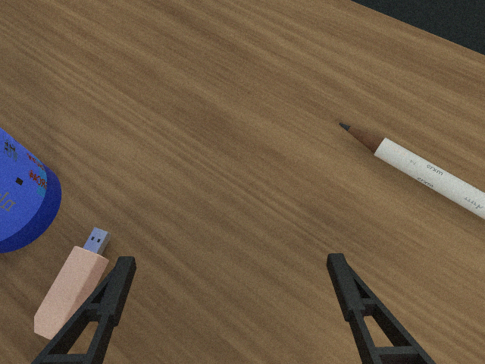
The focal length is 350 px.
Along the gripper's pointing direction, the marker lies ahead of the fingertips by 50 mm.
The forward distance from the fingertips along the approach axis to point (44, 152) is 90 mm.
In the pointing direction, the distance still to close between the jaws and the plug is 13 mm.
